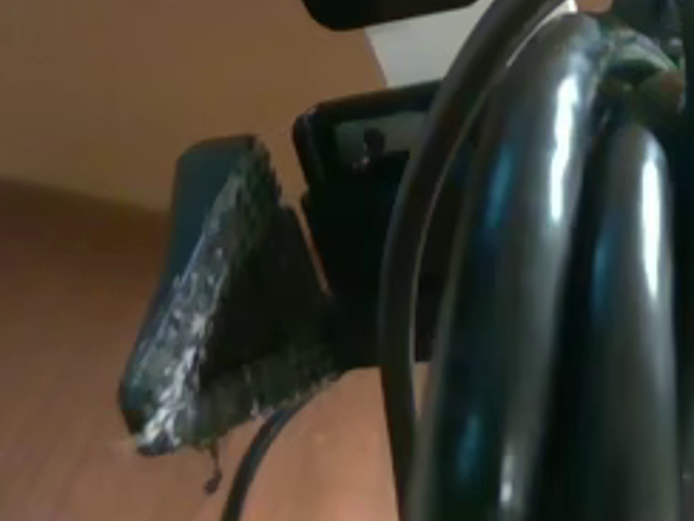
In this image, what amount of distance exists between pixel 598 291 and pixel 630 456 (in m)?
0.013

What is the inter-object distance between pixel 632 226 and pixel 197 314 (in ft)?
0.437

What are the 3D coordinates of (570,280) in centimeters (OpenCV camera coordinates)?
(1.8, 0.2, 7.2)

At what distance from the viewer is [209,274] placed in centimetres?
20.1

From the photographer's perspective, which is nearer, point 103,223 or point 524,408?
point 524,408

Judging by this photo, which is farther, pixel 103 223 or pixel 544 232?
pixel 103 223

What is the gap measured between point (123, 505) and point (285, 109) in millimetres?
385

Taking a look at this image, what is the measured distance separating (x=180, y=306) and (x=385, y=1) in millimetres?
79

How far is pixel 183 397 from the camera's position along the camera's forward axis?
0.187 meters

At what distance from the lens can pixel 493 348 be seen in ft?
0.226

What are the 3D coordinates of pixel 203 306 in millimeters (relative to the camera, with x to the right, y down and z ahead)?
(-27, 9, 196)

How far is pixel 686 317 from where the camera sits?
73 mm

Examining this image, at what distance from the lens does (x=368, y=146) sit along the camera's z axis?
0.791 ft

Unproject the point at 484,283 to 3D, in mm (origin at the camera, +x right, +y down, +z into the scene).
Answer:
(11, 2, 71)

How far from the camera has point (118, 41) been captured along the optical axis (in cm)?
85.2

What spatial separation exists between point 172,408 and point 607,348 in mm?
127

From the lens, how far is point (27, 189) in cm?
91.0

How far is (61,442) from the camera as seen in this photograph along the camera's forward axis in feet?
2.160

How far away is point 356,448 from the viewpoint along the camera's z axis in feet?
2.277
